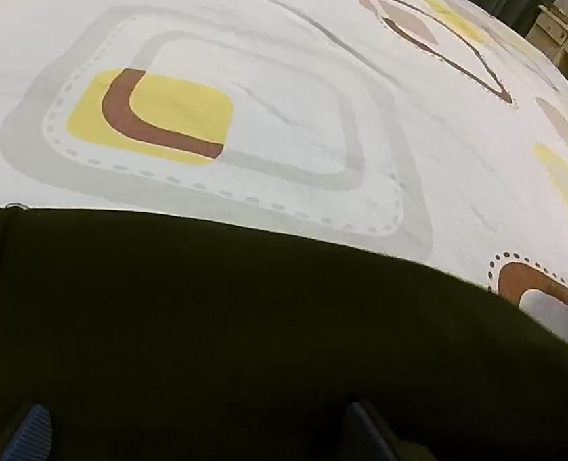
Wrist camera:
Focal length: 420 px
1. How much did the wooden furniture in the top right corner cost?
I can't tell what it cost from what I see.
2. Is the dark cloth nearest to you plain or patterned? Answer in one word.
Plain
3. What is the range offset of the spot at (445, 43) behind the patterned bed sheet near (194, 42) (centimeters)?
29.6 cm
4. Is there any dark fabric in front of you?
Yes, a large piece of very dark fabric fills the lower part of the view.
